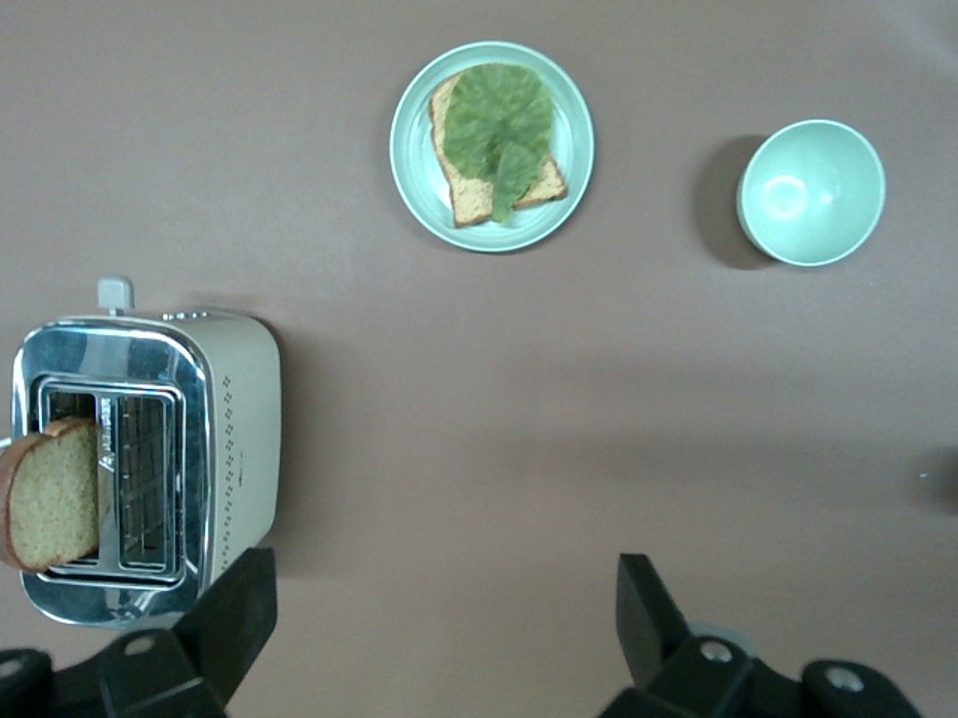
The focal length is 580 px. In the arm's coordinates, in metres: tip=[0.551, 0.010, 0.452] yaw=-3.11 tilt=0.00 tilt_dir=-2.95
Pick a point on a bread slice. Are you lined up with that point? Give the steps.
Bread slice: at (48, 470)
Spot straight below the gripper: (472, 386)
Error right in the picture ≈ -0.310 m
Error up in the picture ≈ -0.032 m
Picture right, in the arm's axes = (cos(yaw), sin(yaw)) = (cos(-3.11), sin(-3.11)) = (-1.000, -0.032)
Picture up, in the arm's axes = (-sin(yaw), cos(yaw)) = (0.032, -1.000)
Move = error right · picture right + error up · picture up = -0.310 · (-1.000, -0.032) + (-0.032) · (0.032, -1.000) = (0.309, 0.042) m
Goal = tip + move = (0.551, 0.010) + (0.309, 0.042) = (0.860, 0.052) m
Length of the move = √(0.309² + 0.042²) = 0.312 m
Lined up (within 0.02 m)? 0.312 ≥ 0.02, so no
